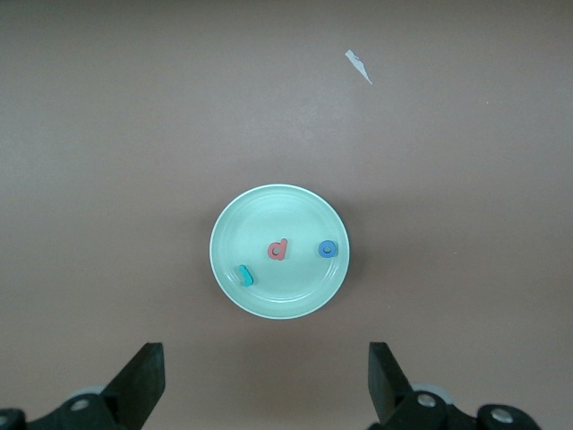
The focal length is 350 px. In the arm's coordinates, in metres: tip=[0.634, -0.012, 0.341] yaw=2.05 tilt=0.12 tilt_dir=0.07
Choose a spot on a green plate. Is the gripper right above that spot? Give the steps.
Green plate: at (271, 287)
Spot straight below the gripper: (293, 214)
Offset right in the picture ≈ -0.034 m
Offset up in the picture ≈ -0.109 m
Picture right, in the arm's axes = (cos(yaw), sin(yaw)) = (cos(2.05), sin(2.05)) = (-0.461, 0.887)
Picture up, in the arm's axes = (-sin(yaw), cos(yaw)) = (-0.887, -0.461)
Move = offset right × picture right + offset up × picture up = -0.034 × (-0.461, 0.887) + (-0.109) × (-0.887, -0.461) = (0.112, 0.020) m
New position = tip + move = (0.634, -0.012) + (0.112, 0.020) = (0.746, 0.008) m
Length of the move = √(0.112² + 0.020²) = 0.114 m
Lined up (within 0.02 m)? 0.114 ≥ 0.02, so no
